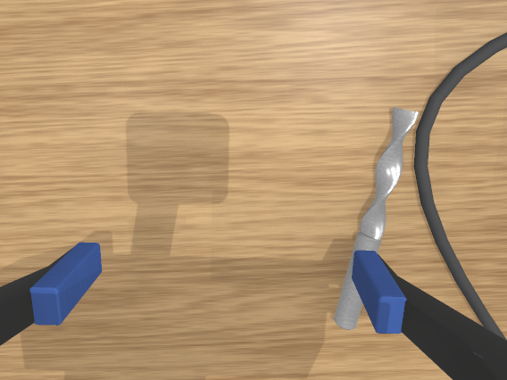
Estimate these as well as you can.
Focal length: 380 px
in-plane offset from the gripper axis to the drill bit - 6.2 cm to the right; 1.3 cm up
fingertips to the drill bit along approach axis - 1.7 cm
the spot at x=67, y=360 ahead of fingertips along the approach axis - 2.7 cm
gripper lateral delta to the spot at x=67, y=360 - 8.5 cm to the left
